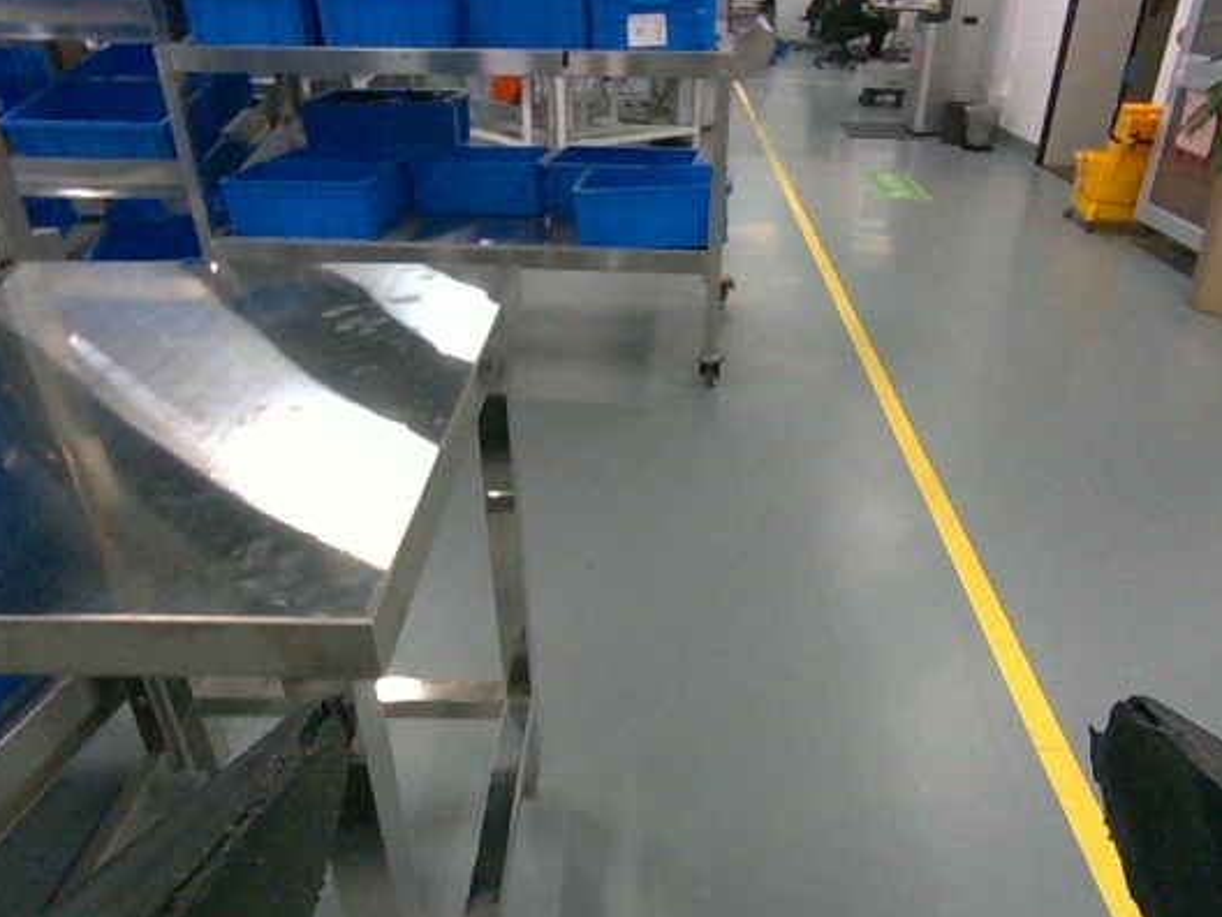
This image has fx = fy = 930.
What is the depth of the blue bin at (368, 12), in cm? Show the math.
True span ≈ 34.0 cm
Opposite edges: (319, 11), (456, 14)
Apparent span = sqrt((456 - 319)^2 + (14 - 11)^2) = 137 px
Depth = focal length * true span / apparent span = 930 * 34.0 / 137 = 230.8 cm
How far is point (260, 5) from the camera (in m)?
2.35
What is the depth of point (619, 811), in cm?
136.1
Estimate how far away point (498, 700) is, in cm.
127.6
